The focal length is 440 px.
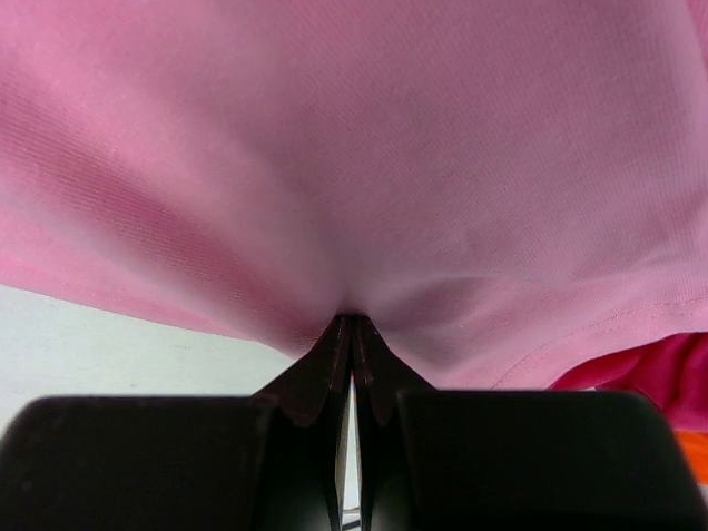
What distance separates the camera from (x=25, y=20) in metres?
0.063

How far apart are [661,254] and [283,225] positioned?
0.094m

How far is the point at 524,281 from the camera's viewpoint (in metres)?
0.122

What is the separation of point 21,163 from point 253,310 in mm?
66

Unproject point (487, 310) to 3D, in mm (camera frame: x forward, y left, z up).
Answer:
(135, -41, -14)

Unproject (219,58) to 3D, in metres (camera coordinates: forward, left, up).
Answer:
(0.069, 0.021, 0.033)

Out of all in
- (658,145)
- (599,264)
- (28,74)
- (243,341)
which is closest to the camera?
(28,74)

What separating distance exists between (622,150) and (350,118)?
2.24 inches

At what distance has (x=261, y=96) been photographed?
0.245ft

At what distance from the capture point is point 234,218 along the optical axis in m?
0.098

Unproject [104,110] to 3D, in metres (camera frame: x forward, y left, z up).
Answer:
(0.074, 0.043, 0.027)

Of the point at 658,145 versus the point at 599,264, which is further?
the point at 599,264

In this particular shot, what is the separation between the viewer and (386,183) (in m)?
0.092

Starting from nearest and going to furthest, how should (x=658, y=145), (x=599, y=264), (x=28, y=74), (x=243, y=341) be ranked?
(x=28, y=74) → (x=658, y=145) → (x=599, y=264) → (x=243, y=341)

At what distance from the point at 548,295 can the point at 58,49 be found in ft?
0.418

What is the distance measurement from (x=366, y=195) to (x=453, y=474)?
0.071 metres

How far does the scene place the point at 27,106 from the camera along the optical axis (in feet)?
0.232

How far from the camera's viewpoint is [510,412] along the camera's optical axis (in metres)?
0.033

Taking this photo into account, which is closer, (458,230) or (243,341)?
(458,230)

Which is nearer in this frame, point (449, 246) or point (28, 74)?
point (28, 74)

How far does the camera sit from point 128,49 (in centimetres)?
6.6

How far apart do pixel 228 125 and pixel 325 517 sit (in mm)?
69

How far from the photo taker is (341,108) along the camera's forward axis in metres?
0.078
